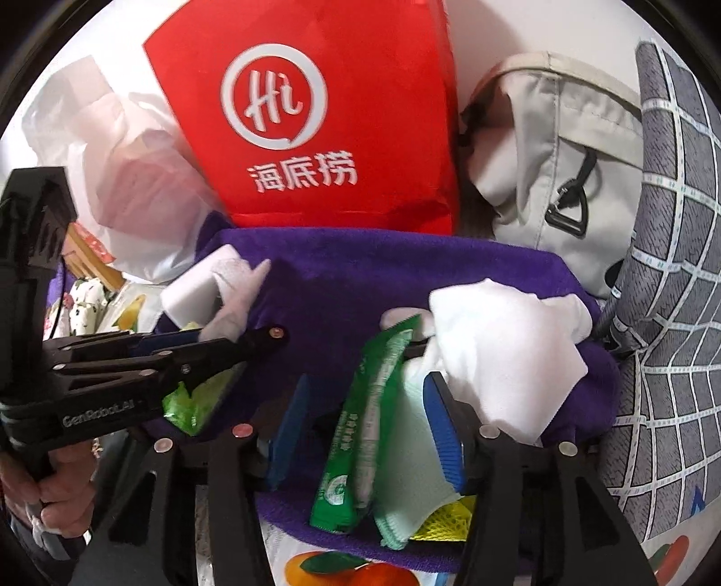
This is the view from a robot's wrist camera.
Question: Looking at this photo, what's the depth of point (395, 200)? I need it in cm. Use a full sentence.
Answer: Relative to the camera, point (395, 200) sits at a depth of 19 cm.

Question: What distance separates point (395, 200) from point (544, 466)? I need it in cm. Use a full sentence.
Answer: Taking depth into account, point (395, 200) and point (544, 466) are 18 cm apart.

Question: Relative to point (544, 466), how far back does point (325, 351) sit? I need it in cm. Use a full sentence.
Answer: Point (325, 351) is more remote from the camera than point (544, 466) by 14 cm.

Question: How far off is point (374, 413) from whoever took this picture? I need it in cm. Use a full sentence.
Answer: In camera coordinates, point (374, 413) has a depth of 13 cm.

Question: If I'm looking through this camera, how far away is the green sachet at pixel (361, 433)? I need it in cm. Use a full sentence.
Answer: The green sachet at pixel (361, 433) lies at roughly 12 cm from the camera.

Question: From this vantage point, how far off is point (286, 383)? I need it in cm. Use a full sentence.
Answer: The range from the camera to point (286, 383) is 19 cm.

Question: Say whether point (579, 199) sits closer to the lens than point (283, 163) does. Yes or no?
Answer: yes

